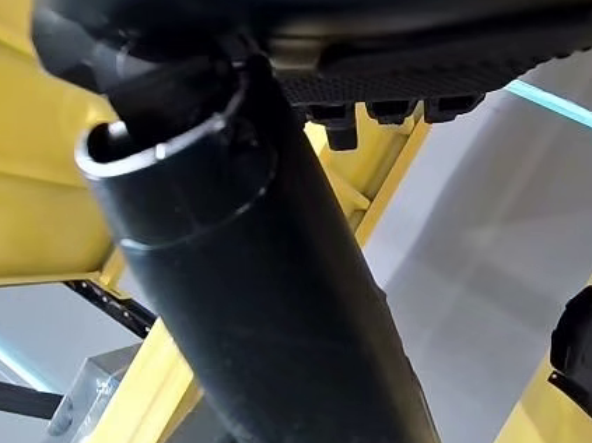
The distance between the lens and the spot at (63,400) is 41.2 cm.
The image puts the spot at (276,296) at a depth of 6.9 cm.
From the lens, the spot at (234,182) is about 6.3 cm away.
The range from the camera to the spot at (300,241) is 6.8 cm.
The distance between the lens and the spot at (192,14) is 5.6 cm.
